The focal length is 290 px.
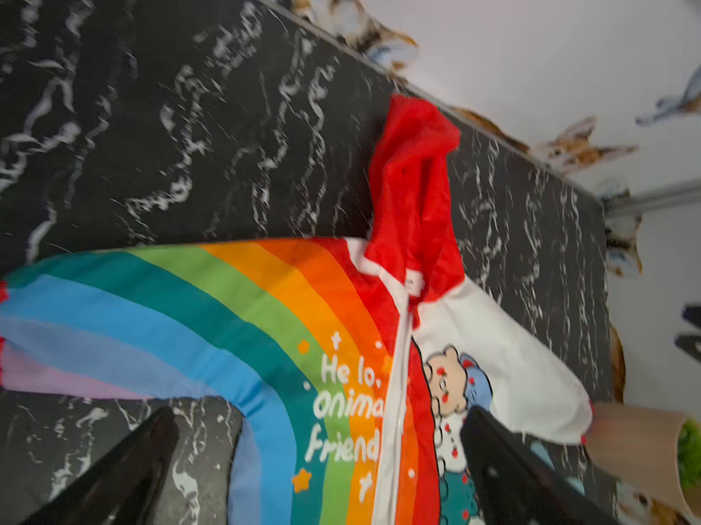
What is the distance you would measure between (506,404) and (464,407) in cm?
8.3

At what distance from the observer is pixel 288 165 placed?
35.9 cm

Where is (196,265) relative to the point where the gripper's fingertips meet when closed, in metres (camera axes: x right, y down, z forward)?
(-0.143, -0.046, 0.179)

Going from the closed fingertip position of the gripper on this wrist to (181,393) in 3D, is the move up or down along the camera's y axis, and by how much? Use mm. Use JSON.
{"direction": "down", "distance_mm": 69}

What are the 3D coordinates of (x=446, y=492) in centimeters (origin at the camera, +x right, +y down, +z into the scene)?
(12.6, 28.7, 41.1)

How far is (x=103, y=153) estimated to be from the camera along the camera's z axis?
263 mm

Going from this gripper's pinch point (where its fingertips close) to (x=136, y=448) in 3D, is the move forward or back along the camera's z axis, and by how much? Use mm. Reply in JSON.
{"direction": "back", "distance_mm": 24}

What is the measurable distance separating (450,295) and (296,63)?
370 millimetres

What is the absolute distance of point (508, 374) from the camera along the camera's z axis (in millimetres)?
490

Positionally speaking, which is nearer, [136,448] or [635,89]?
[136,448]

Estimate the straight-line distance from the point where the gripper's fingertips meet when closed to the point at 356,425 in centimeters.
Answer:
28.7

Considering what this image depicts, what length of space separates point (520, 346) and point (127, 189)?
1.931ft

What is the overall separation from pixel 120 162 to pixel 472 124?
0.55 m

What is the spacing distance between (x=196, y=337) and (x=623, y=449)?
2.251 ft

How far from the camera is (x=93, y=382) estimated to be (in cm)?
23.0

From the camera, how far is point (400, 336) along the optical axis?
395 millimetres

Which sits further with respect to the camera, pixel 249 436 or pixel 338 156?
pixel 338 156

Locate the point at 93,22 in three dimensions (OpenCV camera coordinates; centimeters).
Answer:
(-26.1, -22.9, 26.9)

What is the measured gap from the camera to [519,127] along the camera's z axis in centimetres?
57.8

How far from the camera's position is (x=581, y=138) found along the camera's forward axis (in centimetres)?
58.8

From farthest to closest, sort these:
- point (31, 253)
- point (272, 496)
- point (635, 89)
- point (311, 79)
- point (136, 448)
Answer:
point (635, 89) > point (311, 79) > point (272, 496) > point (31, 253) > point (136, 448)

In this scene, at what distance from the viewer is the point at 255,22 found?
1.169 feet

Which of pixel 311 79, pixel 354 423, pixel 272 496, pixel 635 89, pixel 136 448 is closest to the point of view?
pixel 136 448

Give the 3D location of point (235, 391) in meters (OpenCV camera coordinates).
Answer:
(-0.117, 0.122, 0.288)

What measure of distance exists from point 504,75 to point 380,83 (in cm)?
19.9

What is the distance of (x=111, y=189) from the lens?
0.27 meters

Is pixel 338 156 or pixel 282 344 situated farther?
pixel 338 156
